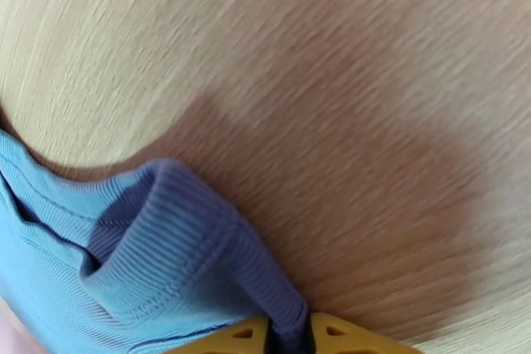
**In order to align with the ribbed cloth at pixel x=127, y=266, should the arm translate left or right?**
That's left.

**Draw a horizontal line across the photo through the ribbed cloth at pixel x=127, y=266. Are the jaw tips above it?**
No.

